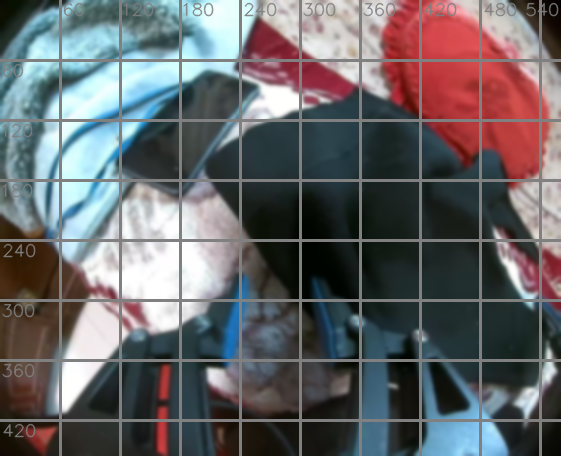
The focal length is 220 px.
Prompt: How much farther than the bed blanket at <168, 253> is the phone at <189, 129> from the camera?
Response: 27 mm

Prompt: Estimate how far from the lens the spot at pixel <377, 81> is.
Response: 341 mm

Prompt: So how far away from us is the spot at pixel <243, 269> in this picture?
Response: 137 mm

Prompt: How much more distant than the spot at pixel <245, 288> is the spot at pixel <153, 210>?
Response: 33 mm

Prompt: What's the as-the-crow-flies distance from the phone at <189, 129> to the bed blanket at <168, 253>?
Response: 109 mm

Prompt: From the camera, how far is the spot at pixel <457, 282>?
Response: 104 mm

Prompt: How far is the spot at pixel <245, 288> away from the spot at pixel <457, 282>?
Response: 137 mm

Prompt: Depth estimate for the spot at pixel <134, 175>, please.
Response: 142 mm

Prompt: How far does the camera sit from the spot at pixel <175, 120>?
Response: 166 mm

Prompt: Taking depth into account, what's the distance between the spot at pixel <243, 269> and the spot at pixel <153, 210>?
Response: 83 mm

